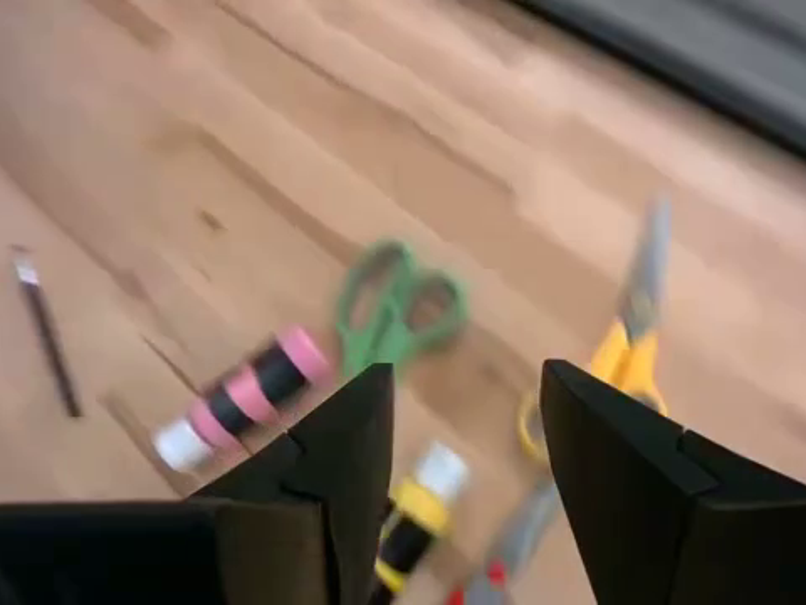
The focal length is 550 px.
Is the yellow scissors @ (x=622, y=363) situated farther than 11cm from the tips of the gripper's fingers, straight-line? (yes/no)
yes
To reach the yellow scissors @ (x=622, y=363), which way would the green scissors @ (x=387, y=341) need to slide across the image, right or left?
right
